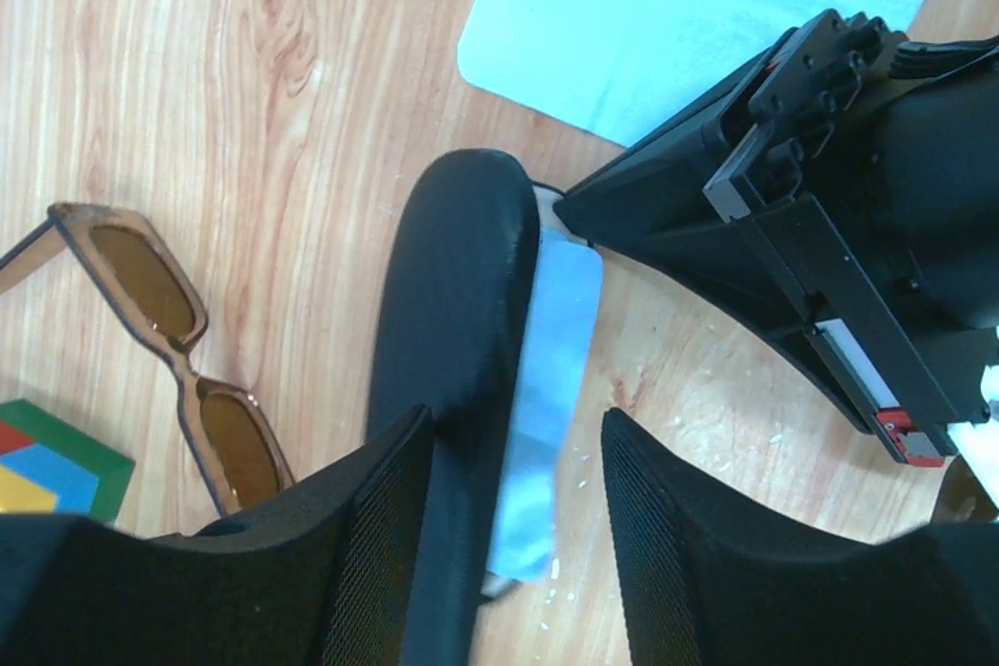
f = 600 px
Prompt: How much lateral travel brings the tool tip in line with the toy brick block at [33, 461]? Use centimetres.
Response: left 19.7 cm

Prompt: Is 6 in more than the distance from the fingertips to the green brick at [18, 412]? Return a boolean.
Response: false

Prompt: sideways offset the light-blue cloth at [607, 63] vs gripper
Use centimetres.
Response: right 3.0 cm

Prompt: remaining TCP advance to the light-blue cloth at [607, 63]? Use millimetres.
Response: 129 mm

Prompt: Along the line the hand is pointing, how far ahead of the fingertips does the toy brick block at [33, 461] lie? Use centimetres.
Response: 3.1 cm

